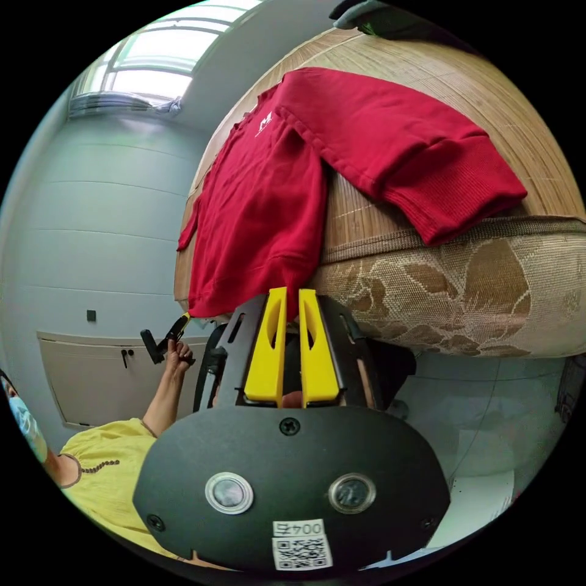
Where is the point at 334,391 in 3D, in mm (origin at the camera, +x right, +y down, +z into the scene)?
(17, 38, 60)

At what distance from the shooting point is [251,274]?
0.245m

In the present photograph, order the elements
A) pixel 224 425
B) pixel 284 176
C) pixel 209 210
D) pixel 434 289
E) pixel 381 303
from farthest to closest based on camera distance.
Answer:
1. pixel 209 210
2. pixel 284 176
3. pixel 381 303
4. pixel 434 289
5. pixel 224 425

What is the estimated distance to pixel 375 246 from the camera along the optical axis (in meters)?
0.142

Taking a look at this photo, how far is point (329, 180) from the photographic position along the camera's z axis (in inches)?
7.10

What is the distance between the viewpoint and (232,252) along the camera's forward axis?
24.1 centimetres

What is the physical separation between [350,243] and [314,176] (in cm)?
10.6

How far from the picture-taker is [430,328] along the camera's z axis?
121 millimetres

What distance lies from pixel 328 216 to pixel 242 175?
13.43 inches

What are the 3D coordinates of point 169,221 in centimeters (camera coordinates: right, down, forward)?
(-144.4, -88.8, 156.1)

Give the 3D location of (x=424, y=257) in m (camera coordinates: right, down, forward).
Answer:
(0.109, -0.032, 0.113)

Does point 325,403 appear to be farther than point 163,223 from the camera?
No

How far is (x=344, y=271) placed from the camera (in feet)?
0.553

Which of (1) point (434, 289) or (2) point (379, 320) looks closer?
(1) point (434, 289)

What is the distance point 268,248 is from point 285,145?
0.543 feet

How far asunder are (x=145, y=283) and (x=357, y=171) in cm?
209.9

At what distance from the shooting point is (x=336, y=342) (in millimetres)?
80

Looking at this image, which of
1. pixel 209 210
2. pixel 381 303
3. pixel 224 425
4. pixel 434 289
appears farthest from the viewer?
pixel 209 210

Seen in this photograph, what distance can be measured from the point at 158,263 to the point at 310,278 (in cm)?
203.6

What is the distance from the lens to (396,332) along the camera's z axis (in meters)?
0.150

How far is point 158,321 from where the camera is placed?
5.007ft

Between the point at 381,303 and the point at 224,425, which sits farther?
the point at 381,303

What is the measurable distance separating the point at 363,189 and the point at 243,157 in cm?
45.5
